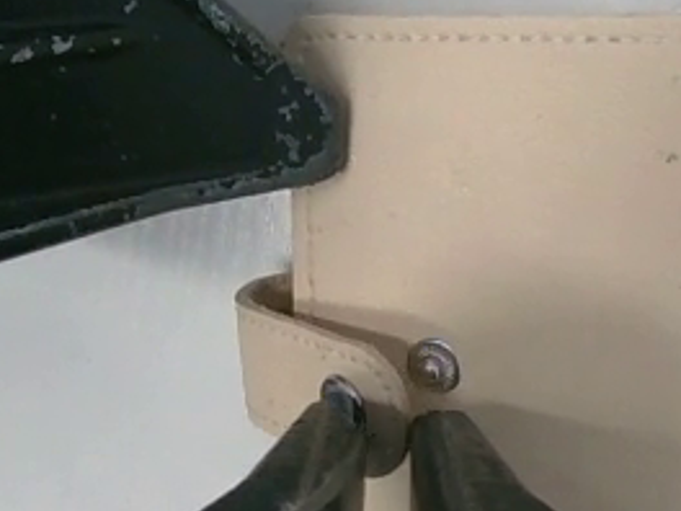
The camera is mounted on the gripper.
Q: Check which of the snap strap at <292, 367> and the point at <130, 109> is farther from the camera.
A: The snap strap at <292, 367> is the more distant one.
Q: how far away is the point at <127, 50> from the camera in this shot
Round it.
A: Roughly 14 cm.
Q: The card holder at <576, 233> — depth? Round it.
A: Looks like 15 cm.
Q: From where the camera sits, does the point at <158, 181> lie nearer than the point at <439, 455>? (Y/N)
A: N
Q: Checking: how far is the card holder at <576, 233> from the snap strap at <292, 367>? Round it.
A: Roughly 5 cm in a straight line.
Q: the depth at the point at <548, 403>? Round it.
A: Maybe 15 cm.
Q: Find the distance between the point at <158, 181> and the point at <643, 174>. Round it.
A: approx 7 cm
